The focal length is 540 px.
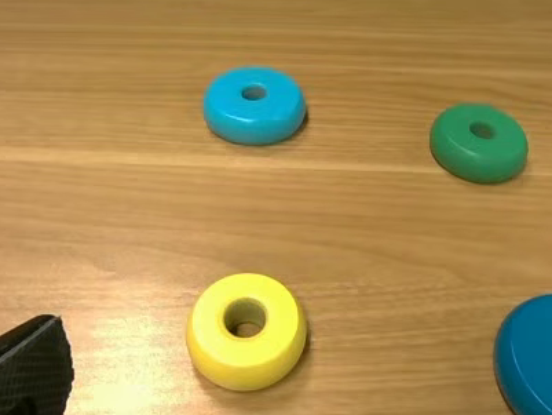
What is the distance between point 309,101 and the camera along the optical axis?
356mm

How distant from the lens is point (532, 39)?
1.397 feet

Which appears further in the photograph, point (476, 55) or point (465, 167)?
point (476, 55)

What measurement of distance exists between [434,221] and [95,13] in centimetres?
31.4

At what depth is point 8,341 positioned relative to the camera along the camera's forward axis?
0.256 ft

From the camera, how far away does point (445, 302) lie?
251 millimetres

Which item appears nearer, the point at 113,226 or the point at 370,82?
the point at 113,226

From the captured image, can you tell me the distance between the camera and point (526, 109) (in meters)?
0.357

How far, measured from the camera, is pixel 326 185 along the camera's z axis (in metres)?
0.302

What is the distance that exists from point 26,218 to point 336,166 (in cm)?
16.6

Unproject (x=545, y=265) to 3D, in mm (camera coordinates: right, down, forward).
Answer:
(137, 30, 267)

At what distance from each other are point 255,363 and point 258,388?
0.45 inches

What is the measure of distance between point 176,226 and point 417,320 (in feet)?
0.414

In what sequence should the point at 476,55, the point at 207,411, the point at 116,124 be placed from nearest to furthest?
the point at 207,411, the point at 116,124, the point at 476,55

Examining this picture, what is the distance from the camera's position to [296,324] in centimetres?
22.0

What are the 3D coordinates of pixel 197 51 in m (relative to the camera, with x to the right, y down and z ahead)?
(-0.058, -0.115, 0.394)

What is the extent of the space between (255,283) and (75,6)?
320 mm

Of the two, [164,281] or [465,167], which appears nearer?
[164,281]

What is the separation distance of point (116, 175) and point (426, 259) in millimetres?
172

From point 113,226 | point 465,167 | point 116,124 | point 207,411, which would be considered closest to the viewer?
point 207,411

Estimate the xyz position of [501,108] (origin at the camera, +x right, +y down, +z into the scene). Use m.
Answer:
(0.156, -0.068, 0.358)

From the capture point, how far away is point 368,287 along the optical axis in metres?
0.256

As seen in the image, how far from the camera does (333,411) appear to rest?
21.6 centimetres
